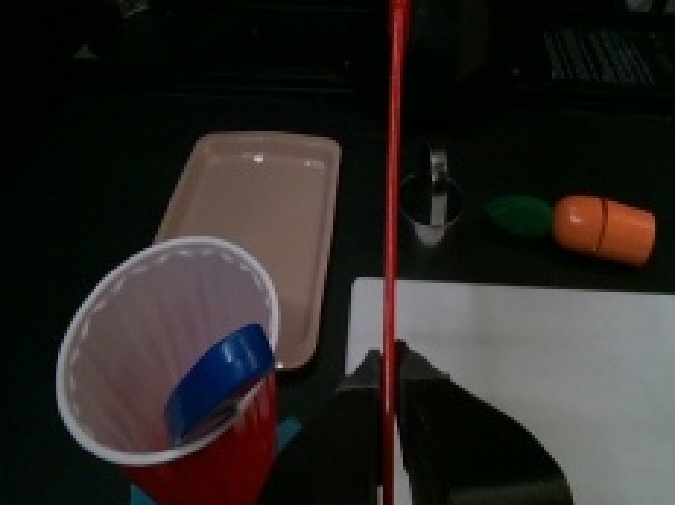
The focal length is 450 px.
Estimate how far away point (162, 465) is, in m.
0.156
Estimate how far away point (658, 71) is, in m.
0.498
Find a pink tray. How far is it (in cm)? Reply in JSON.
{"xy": [252, 199], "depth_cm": 37.6}
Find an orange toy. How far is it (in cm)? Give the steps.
Position in the image: (606, 229)
Opposite edges: (486, 206), (653, 237)
Size in the image = sqrt((653 - 486)^2 + (237 - 206)^2) = 170 px
Real size ≈ 12.0 cm
Depth = focal length * real size / size in the image = 450 * 12.0 / 170 = 31.8 cm
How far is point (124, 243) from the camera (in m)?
0.360
